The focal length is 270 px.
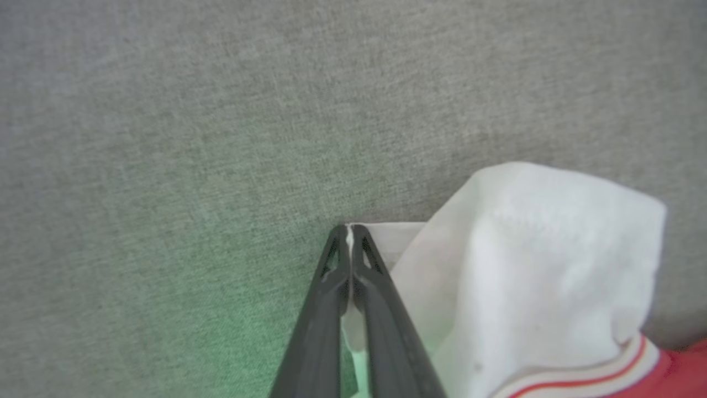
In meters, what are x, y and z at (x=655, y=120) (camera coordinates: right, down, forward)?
(0.105, -0.032, 0.088)

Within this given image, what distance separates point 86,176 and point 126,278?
36 mm

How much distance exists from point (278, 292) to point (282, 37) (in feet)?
0.27

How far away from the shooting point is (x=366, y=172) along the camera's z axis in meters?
0.09

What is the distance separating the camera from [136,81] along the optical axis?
0.263 feet

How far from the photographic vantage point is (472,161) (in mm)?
88

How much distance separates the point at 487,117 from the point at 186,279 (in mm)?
111

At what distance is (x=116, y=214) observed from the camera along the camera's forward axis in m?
0.08

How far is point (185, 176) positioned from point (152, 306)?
4.6 centimetres

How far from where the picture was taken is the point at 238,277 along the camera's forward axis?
0.293 ft

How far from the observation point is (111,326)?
0.09m

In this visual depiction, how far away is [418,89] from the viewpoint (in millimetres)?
82

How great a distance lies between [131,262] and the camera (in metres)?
0.09

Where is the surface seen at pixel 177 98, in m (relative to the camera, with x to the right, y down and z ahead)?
(-0.055, -0.035, 0.081)

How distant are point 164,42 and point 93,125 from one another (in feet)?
0.11

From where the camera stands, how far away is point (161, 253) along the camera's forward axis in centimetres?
8.7

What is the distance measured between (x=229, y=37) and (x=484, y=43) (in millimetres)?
77

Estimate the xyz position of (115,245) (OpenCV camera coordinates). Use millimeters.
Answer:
(-79, 11, 86)
